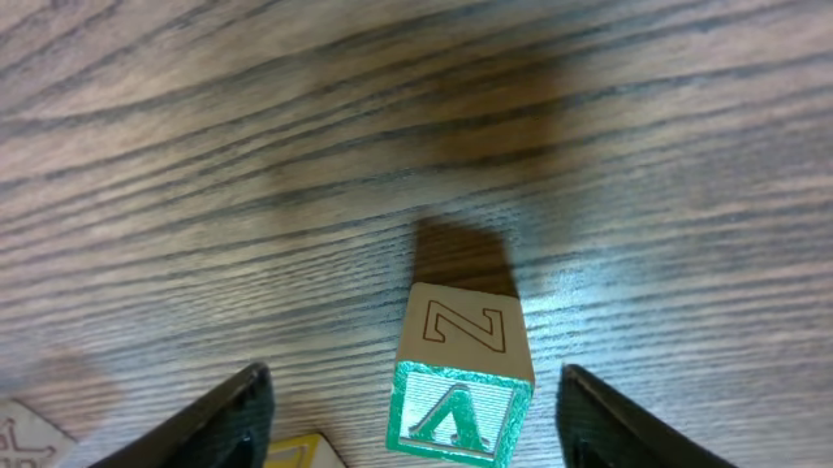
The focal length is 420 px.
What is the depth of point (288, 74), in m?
0.10
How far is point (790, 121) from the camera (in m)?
0.09
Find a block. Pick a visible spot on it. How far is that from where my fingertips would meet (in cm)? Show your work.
Where the fingertips would meet: pixel (412, 387), depth ~ 9.5 cm
Block: pixel (464, 376), depth ~ 8.9 cm
Forward = object depth - fingertip depth = 8.9 - 9.5 = -0.6 cm
Right of the fingertips ~ 1.1 cm
Down from the fingertips ~ -0.5 cm
Straight-line distance = sqrt(forward**2 + right**2 + down**2) = sqrt((-0.6)**2 + 1.1**2 + (-0.5)**2) = 1.3 cm
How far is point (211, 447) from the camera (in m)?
0.07
